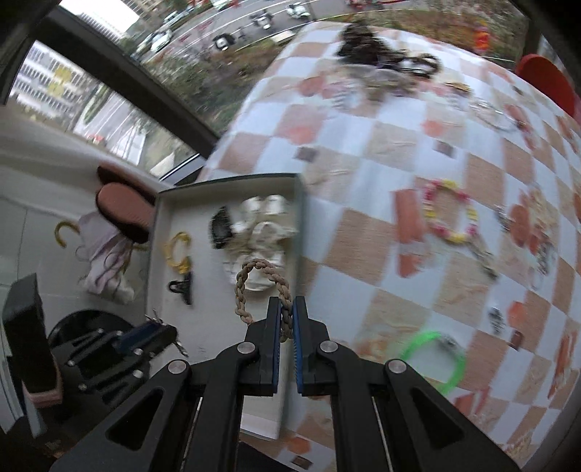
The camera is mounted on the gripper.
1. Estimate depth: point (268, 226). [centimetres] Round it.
22 cm
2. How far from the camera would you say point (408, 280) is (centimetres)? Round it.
20 cm
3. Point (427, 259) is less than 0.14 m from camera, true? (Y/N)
N
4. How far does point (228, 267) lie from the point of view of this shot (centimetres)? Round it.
23 cm
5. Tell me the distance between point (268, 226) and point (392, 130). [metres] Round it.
0.20 m
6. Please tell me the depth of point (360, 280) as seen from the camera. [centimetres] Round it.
22 cm
